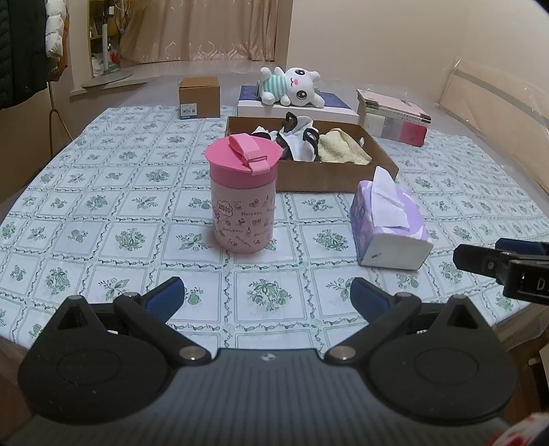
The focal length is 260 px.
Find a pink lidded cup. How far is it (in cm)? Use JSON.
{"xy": [244, 196], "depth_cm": 29.4}
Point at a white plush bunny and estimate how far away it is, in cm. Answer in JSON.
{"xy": [291, 86], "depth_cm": 64.9}
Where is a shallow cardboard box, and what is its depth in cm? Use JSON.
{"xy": [342, 178], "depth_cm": 45.5}
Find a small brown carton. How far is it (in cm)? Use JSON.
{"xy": [199, 93], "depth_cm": 67.0}
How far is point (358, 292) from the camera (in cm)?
12.6
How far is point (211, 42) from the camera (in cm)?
179.6
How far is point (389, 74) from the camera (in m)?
1.40
